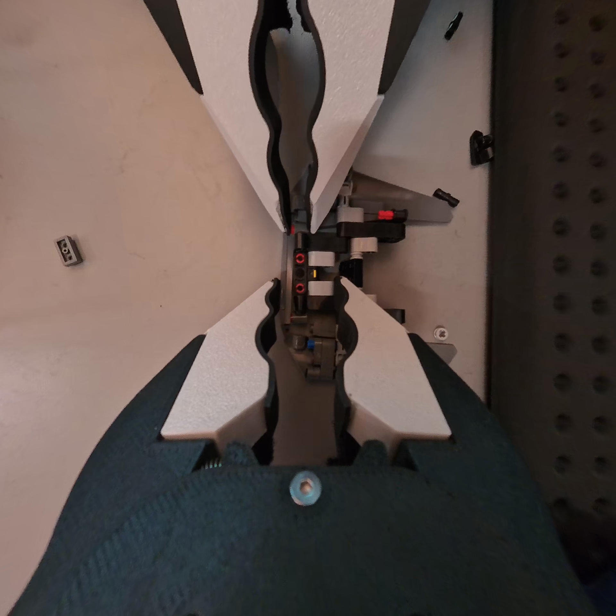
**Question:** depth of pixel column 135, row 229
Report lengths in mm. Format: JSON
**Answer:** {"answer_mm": 155}

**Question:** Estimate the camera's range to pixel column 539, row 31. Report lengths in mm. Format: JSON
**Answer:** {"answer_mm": 156}

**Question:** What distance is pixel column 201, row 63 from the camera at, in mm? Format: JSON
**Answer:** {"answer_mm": 84}

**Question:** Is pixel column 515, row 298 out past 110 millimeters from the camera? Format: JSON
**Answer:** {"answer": true}

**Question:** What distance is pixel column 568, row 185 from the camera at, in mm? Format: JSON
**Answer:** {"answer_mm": 150}

